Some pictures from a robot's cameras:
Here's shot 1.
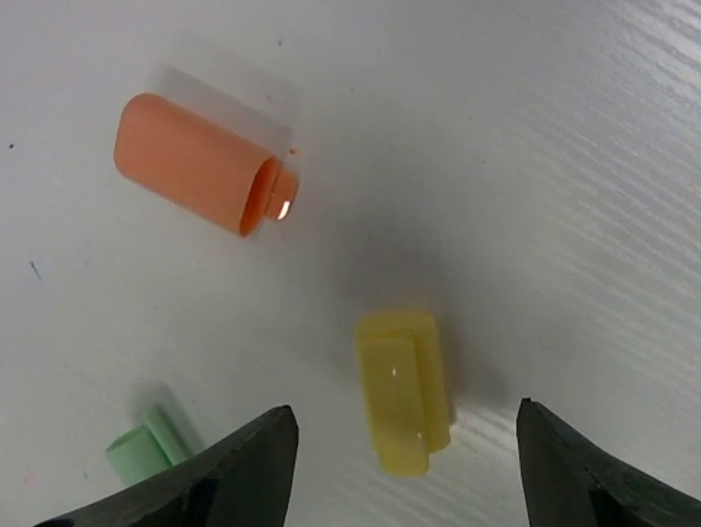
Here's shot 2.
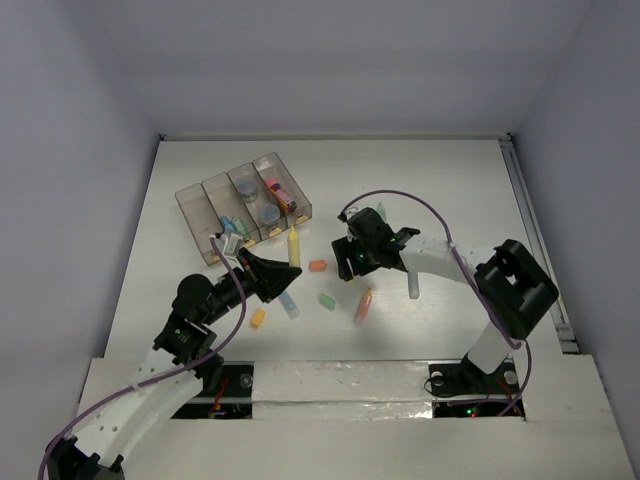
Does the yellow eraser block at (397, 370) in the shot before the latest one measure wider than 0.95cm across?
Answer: yes
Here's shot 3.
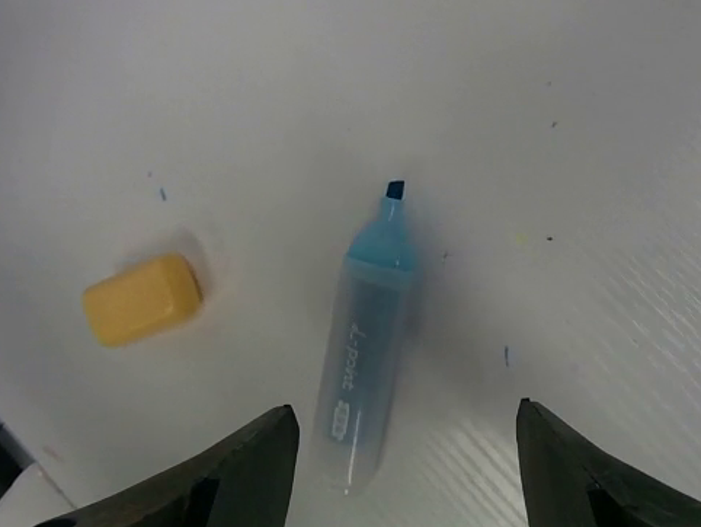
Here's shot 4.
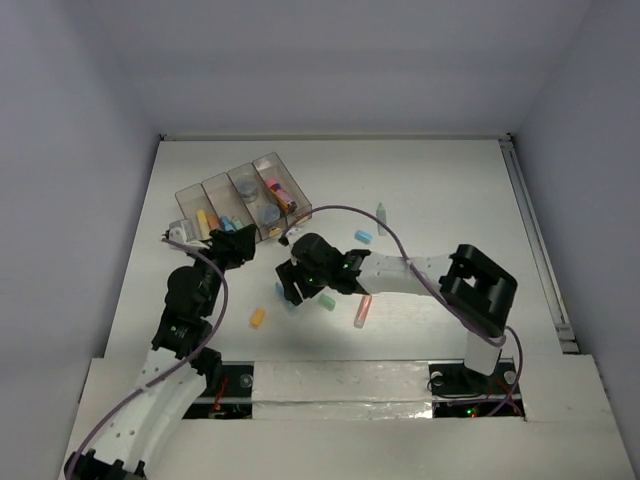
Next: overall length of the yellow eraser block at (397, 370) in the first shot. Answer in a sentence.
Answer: Measured along its longest side, the yellow eraser block at (397, 370) in the first shot is about 4.6cm.
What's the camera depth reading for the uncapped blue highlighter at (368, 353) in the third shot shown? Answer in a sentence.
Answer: The distance between the lens and the uncapped blue highlighter at (368, 353) in the third shot shown is 18.2cm.
